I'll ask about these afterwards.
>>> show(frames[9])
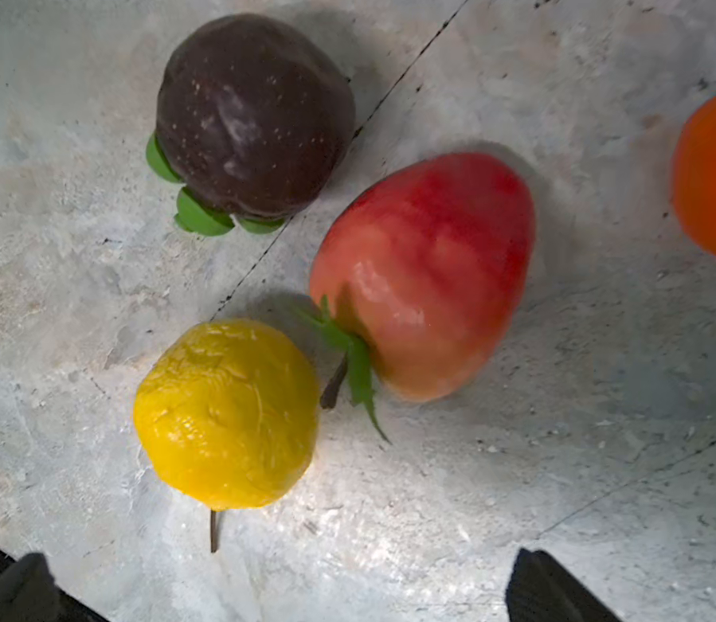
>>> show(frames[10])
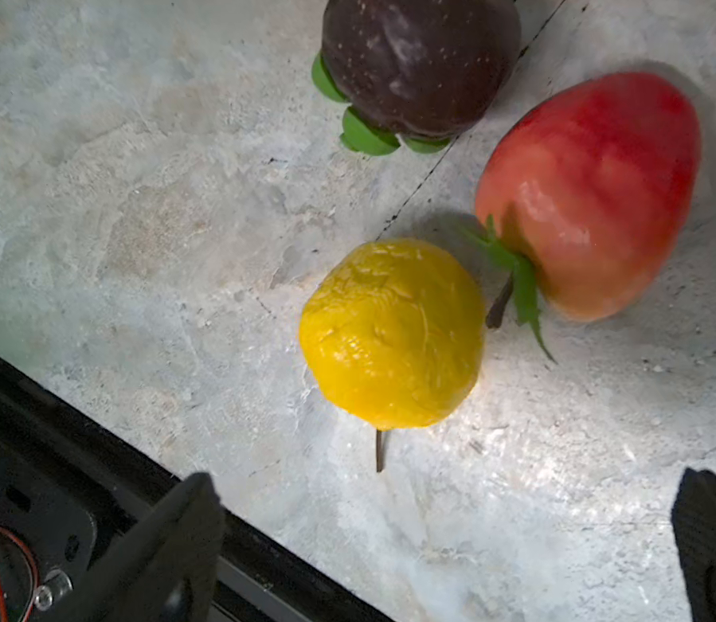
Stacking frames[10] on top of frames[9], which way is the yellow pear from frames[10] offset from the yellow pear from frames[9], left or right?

right

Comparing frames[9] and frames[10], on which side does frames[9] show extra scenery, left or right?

right

